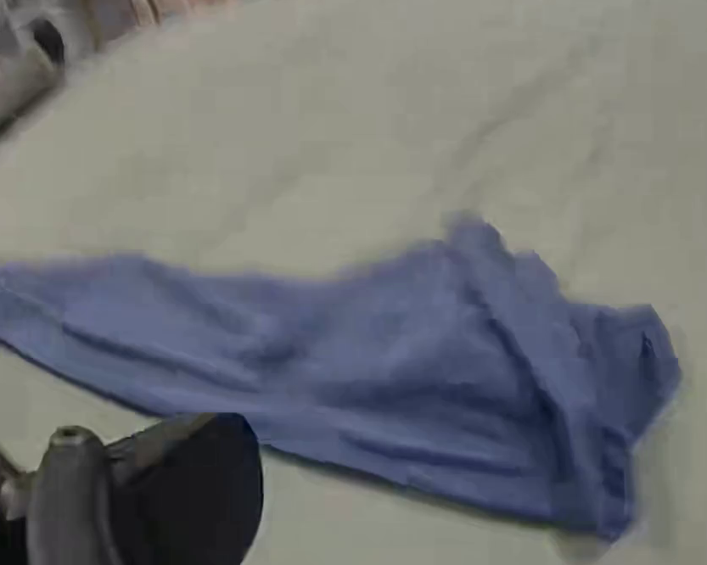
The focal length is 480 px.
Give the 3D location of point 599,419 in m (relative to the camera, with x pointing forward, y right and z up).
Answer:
(0.203, 0.111, -0.069)

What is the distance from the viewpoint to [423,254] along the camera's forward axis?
12.36 inches

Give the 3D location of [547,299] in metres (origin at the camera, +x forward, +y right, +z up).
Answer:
(0.254, 0.107, -0.012)

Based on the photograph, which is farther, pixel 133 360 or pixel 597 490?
pixel 133 360

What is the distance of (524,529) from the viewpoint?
0.202m

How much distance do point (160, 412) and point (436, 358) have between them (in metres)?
0.199

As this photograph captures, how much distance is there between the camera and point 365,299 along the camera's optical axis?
31.2 centimetres

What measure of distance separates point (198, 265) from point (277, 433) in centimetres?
19.0

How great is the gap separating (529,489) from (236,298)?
24.0 cm

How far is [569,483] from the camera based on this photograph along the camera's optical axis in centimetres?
19.7

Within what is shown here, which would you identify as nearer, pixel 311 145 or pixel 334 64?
pixel 311 145

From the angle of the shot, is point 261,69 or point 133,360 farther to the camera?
point 261,69

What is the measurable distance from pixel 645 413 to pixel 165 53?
125.6 centimetres

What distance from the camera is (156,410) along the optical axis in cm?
32.2

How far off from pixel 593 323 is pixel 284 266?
0.233 meters

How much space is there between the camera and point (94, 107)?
97.1 cm

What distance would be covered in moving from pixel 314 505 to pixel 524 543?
0.360ft

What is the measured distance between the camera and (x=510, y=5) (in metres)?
0.623

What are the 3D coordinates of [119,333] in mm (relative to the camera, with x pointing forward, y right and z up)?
(373, -192, -46)

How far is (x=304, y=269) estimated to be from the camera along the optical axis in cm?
37.0

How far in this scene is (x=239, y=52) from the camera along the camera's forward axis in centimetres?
83.9

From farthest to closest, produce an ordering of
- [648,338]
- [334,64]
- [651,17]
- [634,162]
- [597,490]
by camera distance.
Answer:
[334,64] → [651,17] → [634,162] → [648,338] → [597,490]

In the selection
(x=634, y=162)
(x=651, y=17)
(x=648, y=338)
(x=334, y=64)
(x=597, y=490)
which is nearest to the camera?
(x=597, y=490)
